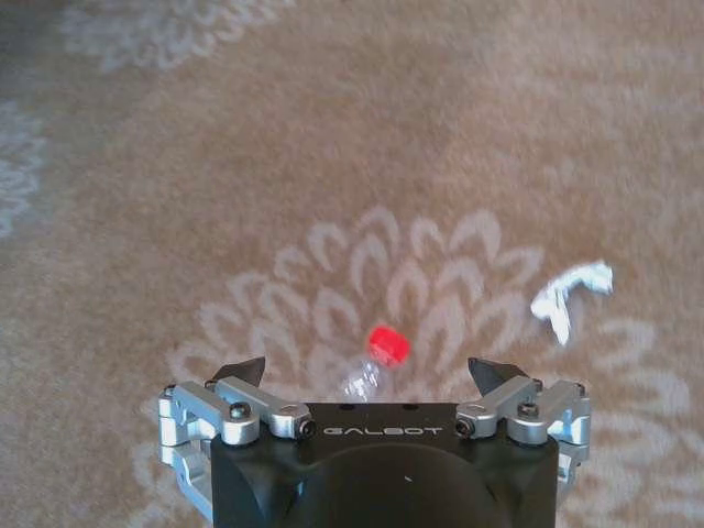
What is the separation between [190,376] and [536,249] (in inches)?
12.99

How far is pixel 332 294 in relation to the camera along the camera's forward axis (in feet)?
1.306

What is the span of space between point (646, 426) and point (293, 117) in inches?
17.82

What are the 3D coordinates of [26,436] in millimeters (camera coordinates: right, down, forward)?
(-291, 154, 389)

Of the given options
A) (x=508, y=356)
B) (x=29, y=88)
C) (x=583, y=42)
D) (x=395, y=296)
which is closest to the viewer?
(x=508, y=356)

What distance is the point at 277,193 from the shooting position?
463 millimetres

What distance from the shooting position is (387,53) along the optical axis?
1.735 ft

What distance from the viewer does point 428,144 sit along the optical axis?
0.456 metres

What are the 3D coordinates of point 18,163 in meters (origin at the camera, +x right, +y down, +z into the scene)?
(-0.432, -0.137, 0.562)

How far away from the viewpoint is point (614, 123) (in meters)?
0.424

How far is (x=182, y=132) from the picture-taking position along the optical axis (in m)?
0.534

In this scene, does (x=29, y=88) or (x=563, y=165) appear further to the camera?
(x=29, y=88)

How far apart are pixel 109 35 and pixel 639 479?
844 millimetres

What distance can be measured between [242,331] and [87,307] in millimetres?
177

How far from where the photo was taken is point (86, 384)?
0.401m

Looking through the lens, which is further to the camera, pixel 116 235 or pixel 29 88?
pixel 29 88

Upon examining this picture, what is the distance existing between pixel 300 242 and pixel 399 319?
0.419ft

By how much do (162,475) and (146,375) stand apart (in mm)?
90

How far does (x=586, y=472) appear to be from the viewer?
0.992 ft

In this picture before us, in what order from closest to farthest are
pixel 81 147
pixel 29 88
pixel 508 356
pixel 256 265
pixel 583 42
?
pixel 508 356
pixel 256 265
pixel 583 42
pixel 81 147
pixel 29 88

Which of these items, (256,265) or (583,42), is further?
(583,42)

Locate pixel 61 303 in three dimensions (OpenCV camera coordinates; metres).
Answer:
(-0.300, 0.038, 0.449)

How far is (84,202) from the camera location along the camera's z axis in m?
0.509
